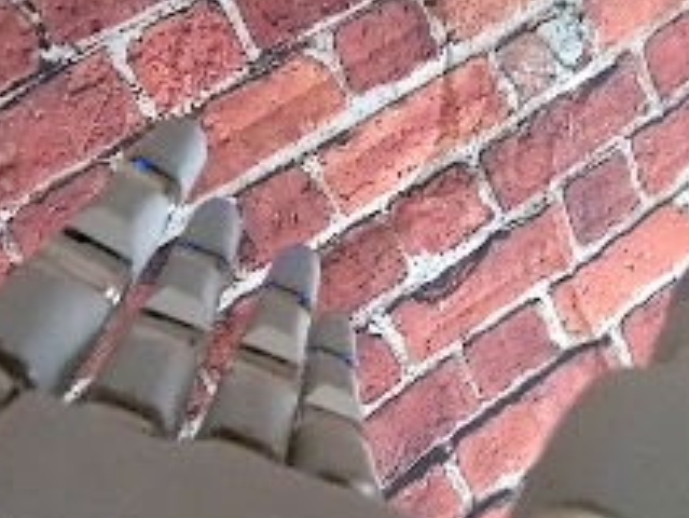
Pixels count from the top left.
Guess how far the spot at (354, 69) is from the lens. 59.1 centimetres.
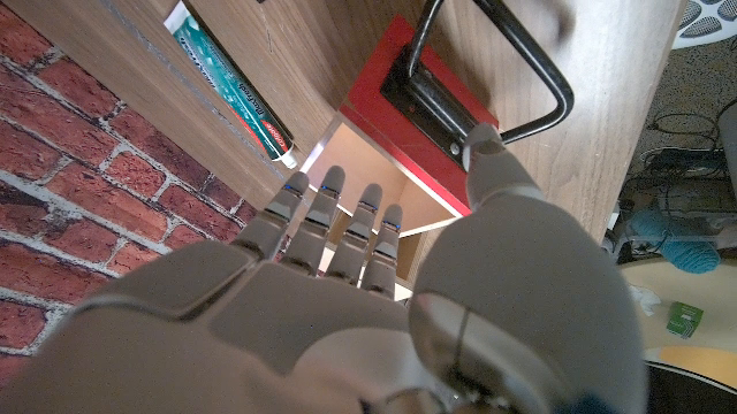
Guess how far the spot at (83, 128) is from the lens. 44.8 centimetres.
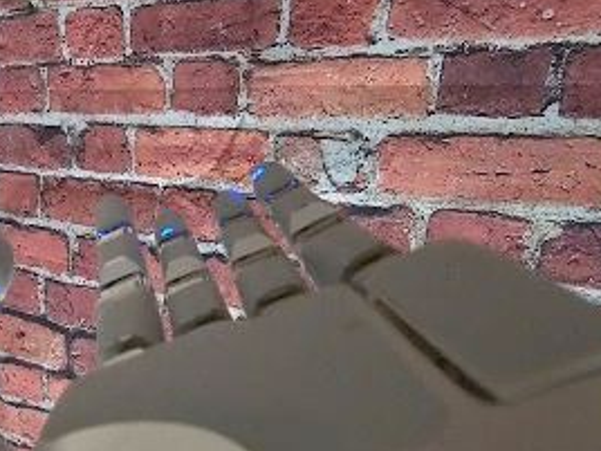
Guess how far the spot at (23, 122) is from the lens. 61.7 centimetres.
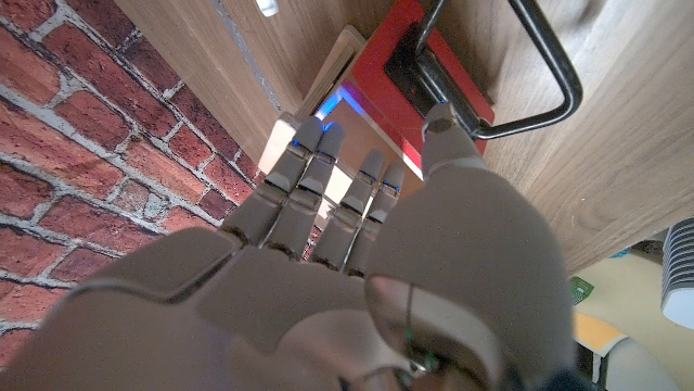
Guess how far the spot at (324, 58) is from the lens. 25.4 centimetres.
